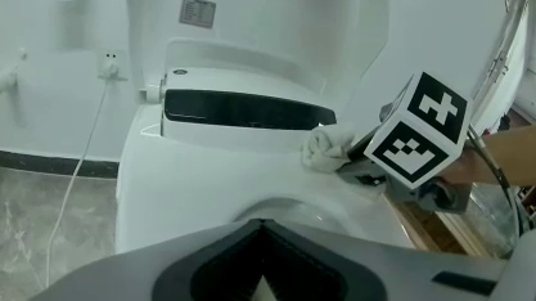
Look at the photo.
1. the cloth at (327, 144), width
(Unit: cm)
7.5 cm, roughly.
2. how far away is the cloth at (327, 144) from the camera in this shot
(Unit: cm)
The depth is 28.9 cm.
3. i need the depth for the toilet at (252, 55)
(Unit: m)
Somewhere near 0.314 m.
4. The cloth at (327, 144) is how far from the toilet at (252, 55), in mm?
I get 189 mm.
